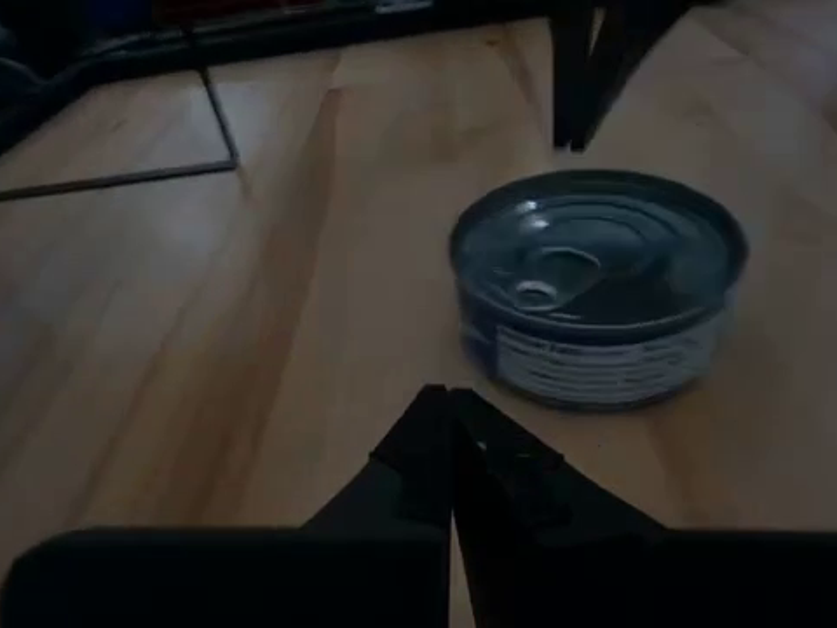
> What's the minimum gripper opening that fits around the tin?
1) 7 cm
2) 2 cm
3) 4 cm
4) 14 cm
1)
